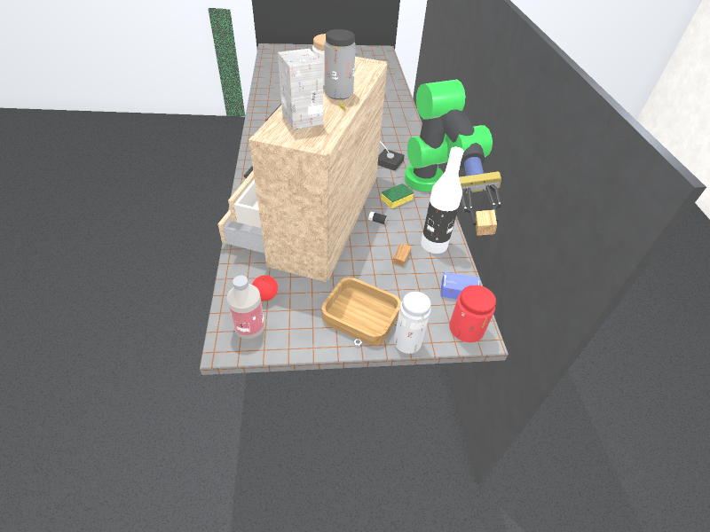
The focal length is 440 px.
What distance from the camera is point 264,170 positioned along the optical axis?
3.057 feet

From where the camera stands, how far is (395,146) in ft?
5.23

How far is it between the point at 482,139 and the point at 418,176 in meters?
0.22

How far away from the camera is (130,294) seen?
2184 millimetres

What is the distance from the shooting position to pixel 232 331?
101.1 cm

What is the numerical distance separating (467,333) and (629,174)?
447mm

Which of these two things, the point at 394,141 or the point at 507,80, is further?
the point at 394,141

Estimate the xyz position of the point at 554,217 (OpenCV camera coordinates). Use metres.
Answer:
(0.482, -0.117, 1.067)

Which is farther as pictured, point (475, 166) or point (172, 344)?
point (172, 344)

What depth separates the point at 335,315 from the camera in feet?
3.45

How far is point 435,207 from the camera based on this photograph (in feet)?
3.67

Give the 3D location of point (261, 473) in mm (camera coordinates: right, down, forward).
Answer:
(-347, 768, 1635)

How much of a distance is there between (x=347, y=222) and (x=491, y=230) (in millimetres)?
384

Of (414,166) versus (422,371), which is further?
(422,371)

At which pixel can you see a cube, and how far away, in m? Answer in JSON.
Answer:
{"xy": [485, 222], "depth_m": 1.156}

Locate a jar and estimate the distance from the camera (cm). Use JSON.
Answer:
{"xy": [472, 313], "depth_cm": 94.8}

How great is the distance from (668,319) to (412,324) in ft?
6.52

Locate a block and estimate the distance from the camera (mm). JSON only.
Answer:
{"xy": [401, 254], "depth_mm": 1176}

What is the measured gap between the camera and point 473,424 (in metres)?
1.67

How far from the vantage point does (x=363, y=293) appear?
3.621 feet
